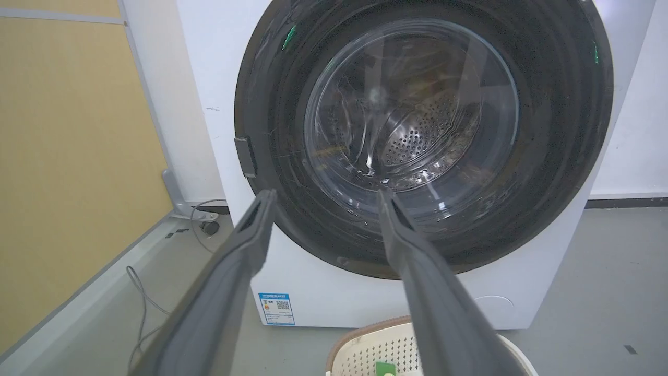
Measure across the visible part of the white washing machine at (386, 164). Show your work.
Physical size ≈ 54.8 cm
Edges: (217, 164), (598, 164)
Apparent size = 598 - 217 = 381 px
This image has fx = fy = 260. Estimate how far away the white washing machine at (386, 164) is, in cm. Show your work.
Distance from the camera = focal length × physical size / apparent size = 260 × 54.8 / 381 = 37.4 cm
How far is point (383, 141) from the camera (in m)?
0.432
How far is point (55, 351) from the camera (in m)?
0.600
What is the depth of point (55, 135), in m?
0.611
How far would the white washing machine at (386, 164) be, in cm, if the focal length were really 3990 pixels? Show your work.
Distance from the camera = focal length × physical size / apparent size = 3990 × 54.8 / 381 = 573.9 cm
